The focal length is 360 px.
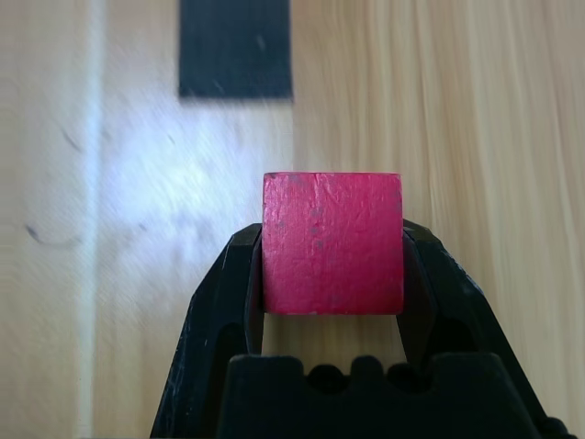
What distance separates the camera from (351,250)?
101 mm

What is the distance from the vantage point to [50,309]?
0.137 m

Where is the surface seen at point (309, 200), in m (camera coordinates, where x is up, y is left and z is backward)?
(0.005, -0.005, -0.103)

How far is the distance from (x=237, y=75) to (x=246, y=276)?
9.8 cm

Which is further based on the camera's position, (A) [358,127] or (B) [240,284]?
(A) [358,127]

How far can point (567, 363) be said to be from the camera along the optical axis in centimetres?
14.9

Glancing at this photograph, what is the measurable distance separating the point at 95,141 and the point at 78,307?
0.217 feet

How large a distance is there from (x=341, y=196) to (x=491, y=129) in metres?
0.097

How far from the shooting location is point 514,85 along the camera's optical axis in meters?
0.161

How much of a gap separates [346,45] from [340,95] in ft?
0.077

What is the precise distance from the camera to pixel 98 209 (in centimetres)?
14.3

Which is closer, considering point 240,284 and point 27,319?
point 240,284

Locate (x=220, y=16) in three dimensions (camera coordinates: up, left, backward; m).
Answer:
(0.088, 0.031, -0.155)

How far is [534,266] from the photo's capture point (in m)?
0.152

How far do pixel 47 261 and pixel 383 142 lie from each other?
0.144m

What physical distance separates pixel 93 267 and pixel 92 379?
42 mm

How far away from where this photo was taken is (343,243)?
4.00 inches

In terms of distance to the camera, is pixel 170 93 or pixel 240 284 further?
pixel 170 93

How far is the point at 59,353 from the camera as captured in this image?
0.446ft

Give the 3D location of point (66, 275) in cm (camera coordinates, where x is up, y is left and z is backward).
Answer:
(-2.2, 8.8, -13.9)

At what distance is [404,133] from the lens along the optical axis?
0.154 meters
